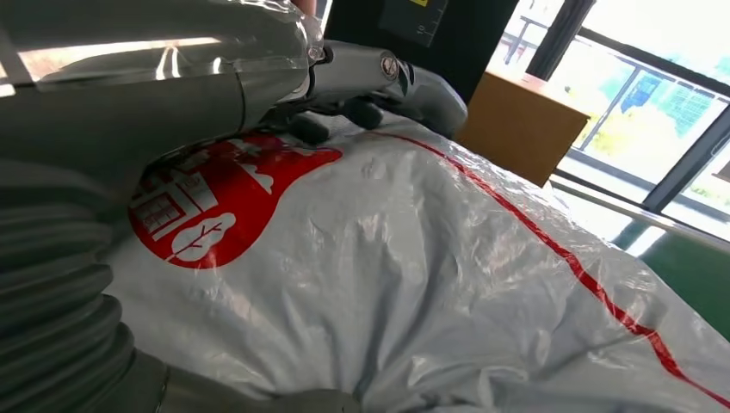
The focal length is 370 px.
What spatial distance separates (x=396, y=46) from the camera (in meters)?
0.314
